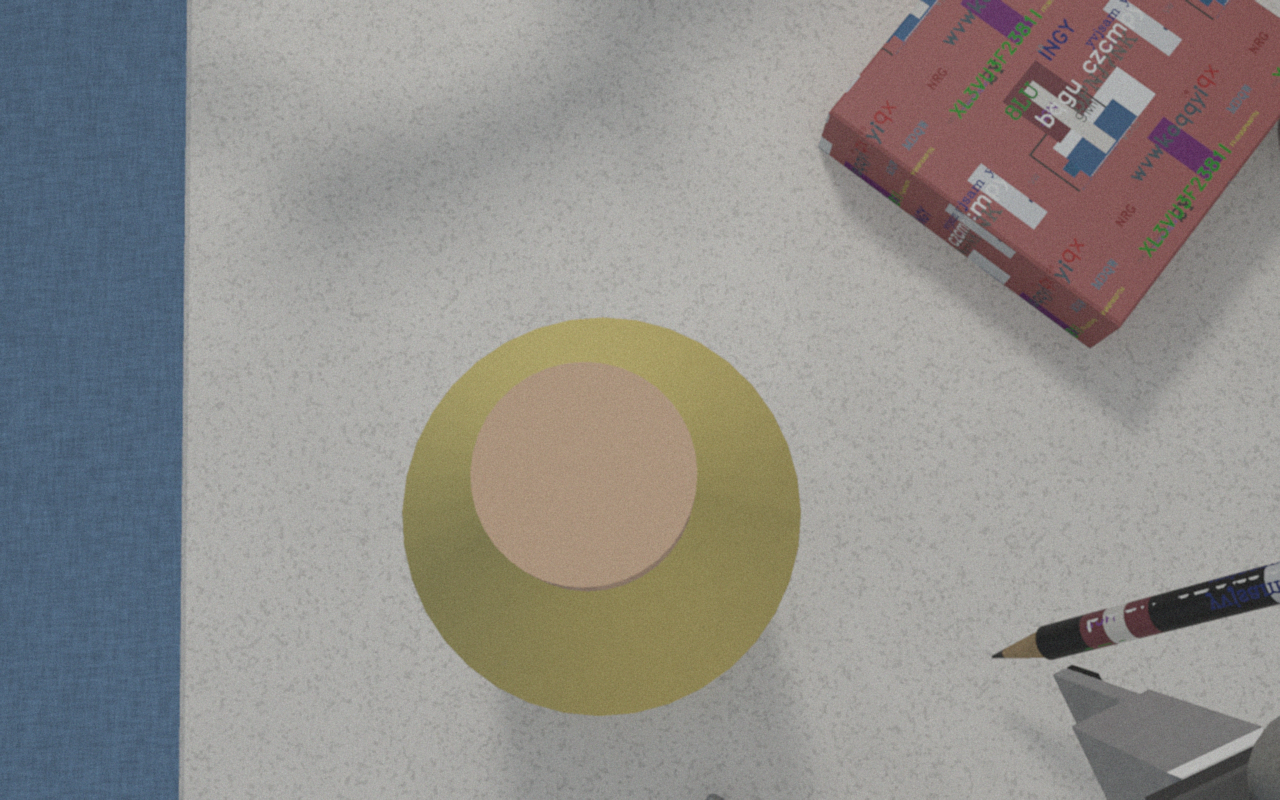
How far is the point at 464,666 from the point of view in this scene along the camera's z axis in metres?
0.357

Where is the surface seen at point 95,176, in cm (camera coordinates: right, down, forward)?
(-47.3, -19.4, 123.0)

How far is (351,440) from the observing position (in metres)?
0.367

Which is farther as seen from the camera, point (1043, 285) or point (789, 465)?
point (1043, 285)

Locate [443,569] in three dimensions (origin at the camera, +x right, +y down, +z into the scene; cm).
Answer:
(-3.2, 2.7, 22.7)

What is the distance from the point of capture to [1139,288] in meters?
0.344

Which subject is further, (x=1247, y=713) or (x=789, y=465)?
(x=1247, y=713)

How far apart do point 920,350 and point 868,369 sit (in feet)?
0.048

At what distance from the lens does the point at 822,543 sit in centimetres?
36.1

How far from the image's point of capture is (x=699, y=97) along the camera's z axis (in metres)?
0.382

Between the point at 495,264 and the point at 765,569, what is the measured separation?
0.554ft

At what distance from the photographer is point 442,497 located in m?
0.225

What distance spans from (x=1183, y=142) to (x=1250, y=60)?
0.028 m

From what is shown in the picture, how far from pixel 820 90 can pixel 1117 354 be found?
0.105 meters

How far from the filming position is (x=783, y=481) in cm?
23.5

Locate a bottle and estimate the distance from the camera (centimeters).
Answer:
[601, 516], 18.6 centimeters

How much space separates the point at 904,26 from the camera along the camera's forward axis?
1.170 ft
